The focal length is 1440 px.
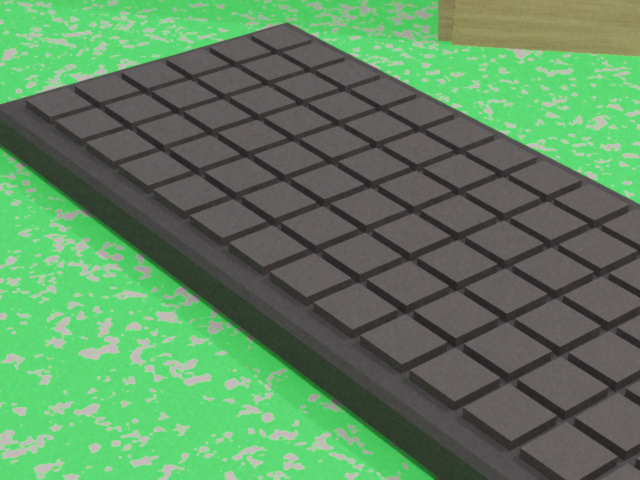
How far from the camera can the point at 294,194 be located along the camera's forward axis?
0.435 m

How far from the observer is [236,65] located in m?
0.517

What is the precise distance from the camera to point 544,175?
0.452 meters

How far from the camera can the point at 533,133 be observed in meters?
0.514

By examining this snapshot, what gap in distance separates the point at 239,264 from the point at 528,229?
0.086 m

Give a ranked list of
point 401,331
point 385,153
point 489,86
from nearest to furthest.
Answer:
point 401,331 < point 385,153 < point 489,86

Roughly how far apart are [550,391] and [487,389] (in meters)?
0.015

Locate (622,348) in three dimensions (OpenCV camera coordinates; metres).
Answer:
(0.078, 0.028, 0.373)

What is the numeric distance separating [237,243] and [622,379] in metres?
0.116

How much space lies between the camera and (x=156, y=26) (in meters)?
0.584

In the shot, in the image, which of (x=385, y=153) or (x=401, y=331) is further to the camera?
(x=385, y=153)

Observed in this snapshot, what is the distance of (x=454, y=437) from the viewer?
34.4 centimetres

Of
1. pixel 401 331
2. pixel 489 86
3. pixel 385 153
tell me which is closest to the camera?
pixel 401 331

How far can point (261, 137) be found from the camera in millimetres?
467

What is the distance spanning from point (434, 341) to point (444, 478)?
4.0 cm

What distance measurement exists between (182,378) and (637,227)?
0.143m

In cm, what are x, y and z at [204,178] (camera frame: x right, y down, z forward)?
(-3.6, -1.9, 44.8)

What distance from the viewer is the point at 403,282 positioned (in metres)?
0.396

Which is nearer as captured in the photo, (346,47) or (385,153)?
(385,153)

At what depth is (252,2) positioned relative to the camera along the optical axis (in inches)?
23.99

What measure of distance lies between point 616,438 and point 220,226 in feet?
0.443

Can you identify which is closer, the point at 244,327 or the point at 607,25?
the point at 244,327

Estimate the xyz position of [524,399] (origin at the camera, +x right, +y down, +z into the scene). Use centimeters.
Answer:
(5.0, 3.9, 35.3)
